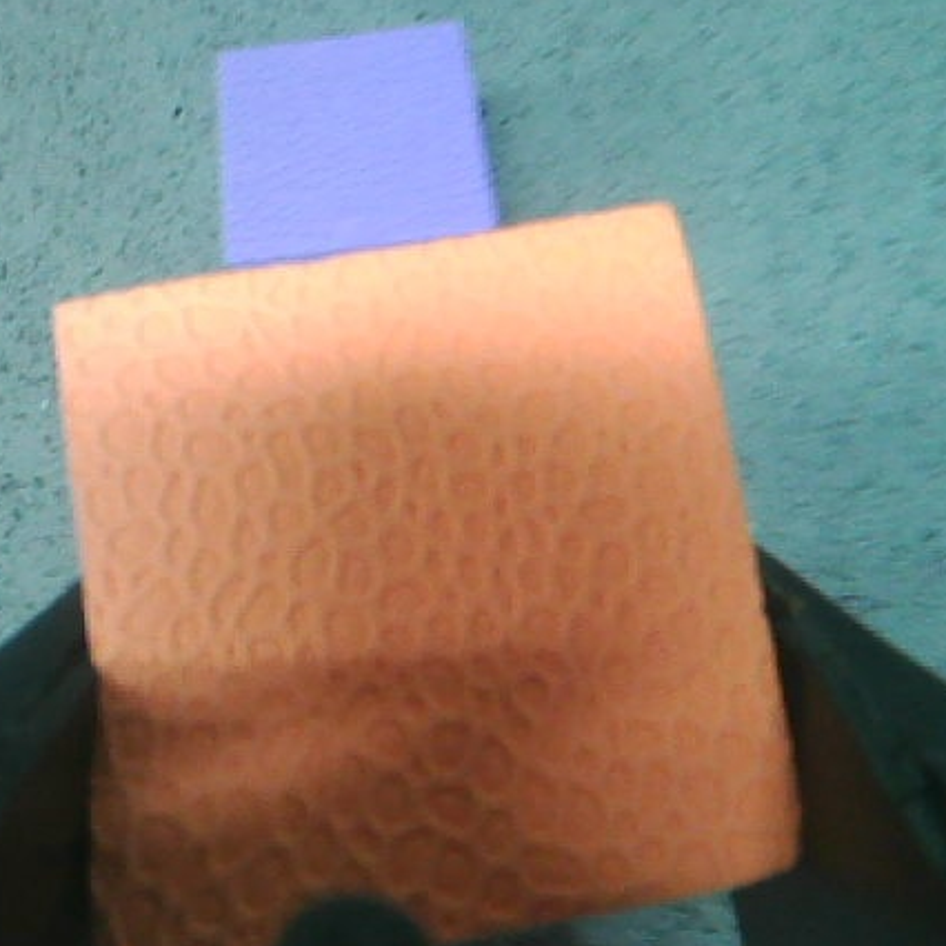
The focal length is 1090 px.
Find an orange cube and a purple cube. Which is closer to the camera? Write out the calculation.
Orange cube: pixel (418, 576), depth ~ 9.3 cm
Purple cube: pixel (356, 138), depth ~ 24.8 cm
Comparison: 9.3 < 24.8
Closer to the camera: orange cube
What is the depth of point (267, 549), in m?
0.092
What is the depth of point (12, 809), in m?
0.074
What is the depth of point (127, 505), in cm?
9.3
